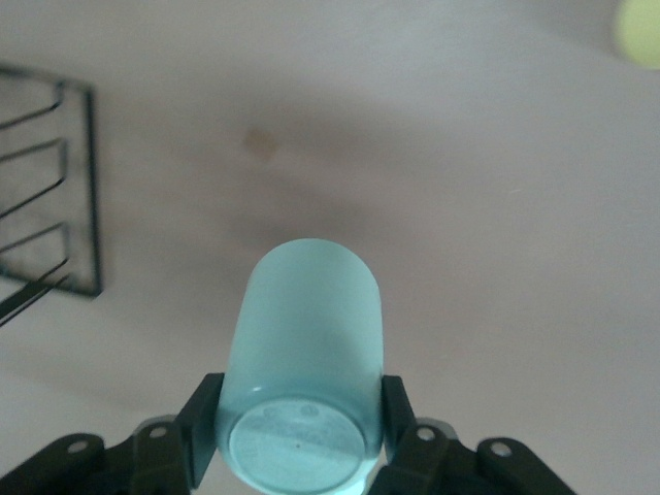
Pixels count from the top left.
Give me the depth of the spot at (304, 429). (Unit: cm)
Roughly 13 centimetres from the viewpoint.
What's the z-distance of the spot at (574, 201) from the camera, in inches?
Maybe 14 inches.
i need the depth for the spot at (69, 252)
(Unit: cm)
Close to 43 centimetres.
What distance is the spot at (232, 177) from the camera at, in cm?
About 38 centimetres.
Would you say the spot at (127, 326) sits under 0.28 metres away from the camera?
No
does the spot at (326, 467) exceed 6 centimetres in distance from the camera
Yes
